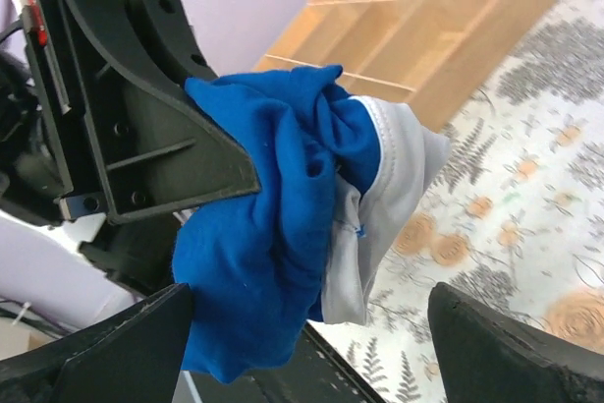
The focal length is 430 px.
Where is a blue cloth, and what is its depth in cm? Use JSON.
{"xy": [252, 241], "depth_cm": 13.9}
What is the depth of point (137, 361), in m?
0.10
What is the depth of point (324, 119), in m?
0.13
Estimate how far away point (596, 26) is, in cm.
33.4
